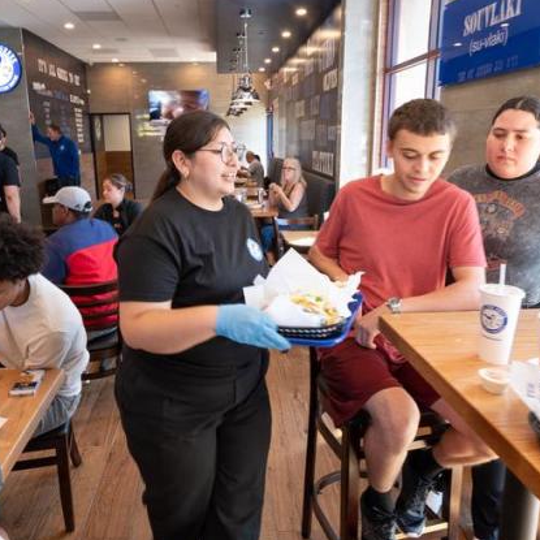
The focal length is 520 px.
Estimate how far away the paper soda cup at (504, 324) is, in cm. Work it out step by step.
Endpoints: (504, 284), (490, 364)
Actual size ≈ 18.5 cm
Size in pixels = sqrt((504 - 490)^2 + (364 - 284)^2) = 81 px
Depth = focal length * actual size / size in pixels = 520 * 18.5 / 81 = 118.8 cm
